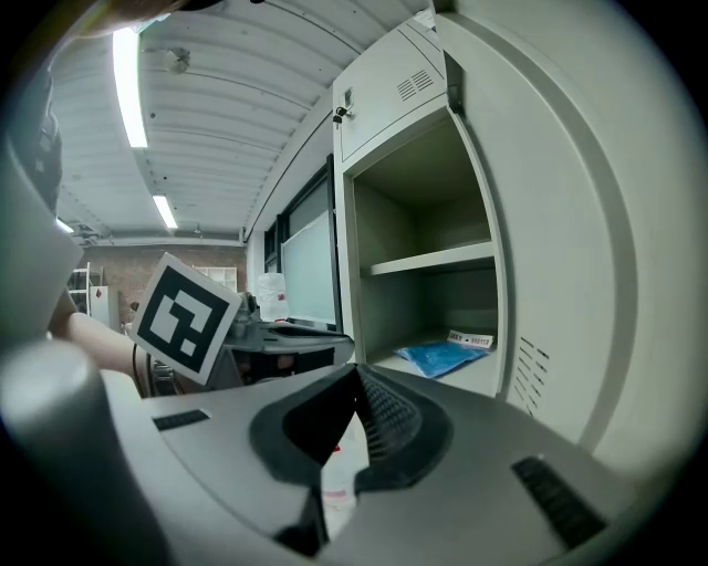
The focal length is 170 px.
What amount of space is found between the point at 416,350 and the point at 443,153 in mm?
419

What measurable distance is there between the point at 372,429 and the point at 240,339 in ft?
0.356

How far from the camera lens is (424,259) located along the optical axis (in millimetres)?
267

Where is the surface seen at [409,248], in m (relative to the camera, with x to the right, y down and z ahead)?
(0.187, -0.119, 0.562)

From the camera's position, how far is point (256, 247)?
360.2 centimetres

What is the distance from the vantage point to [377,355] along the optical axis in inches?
14.70

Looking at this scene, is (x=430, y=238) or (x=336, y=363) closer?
(x=336, y=363)

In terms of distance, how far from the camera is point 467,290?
51.6 centimetres

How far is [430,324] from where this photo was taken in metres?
0.617

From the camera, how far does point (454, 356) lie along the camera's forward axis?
0.292 metres

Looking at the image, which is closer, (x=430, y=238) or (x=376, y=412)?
(x=376, y=412)

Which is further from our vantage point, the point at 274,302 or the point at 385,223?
the point at 274,302

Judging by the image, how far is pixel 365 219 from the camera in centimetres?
38.9

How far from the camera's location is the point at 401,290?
486mm

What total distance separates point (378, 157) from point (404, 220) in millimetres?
293

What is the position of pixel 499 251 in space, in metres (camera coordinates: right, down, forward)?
(0.152, -0.033, 0.144)

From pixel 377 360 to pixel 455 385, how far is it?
0.169 metres

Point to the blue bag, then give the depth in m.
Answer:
(444,357), 0.296 m
